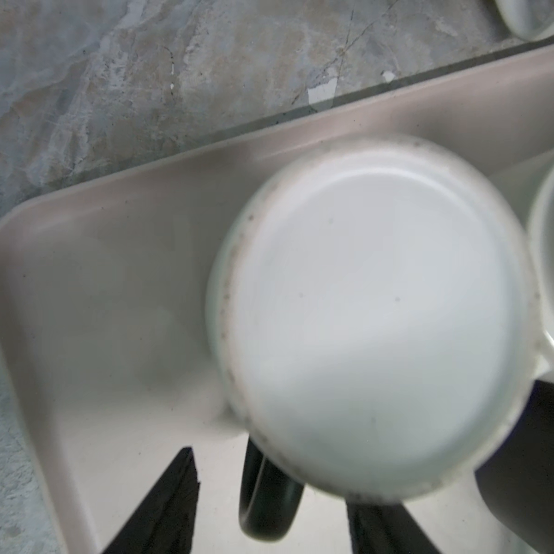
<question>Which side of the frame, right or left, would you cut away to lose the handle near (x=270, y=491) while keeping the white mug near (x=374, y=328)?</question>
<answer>left</answer>
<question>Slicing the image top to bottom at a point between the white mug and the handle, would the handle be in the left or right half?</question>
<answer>left</answer>
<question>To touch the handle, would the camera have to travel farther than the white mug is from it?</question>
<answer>yes</answer>
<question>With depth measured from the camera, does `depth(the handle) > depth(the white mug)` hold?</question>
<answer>yes</answer>
